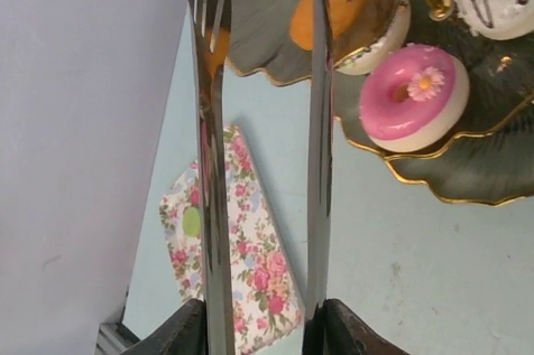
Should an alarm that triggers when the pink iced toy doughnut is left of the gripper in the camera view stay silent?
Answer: yes
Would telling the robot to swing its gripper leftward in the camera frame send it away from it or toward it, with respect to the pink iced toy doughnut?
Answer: away from it
